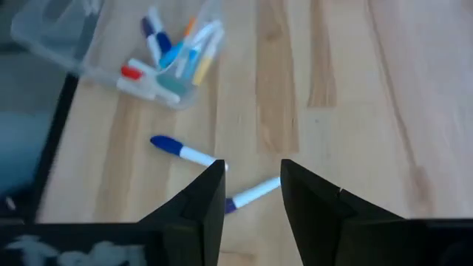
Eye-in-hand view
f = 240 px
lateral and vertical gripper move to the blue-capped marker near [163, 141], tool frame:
left by 8.6 cm; down by 4.3 cm
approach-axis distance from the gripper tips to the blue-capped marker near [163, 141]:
13.8 cm
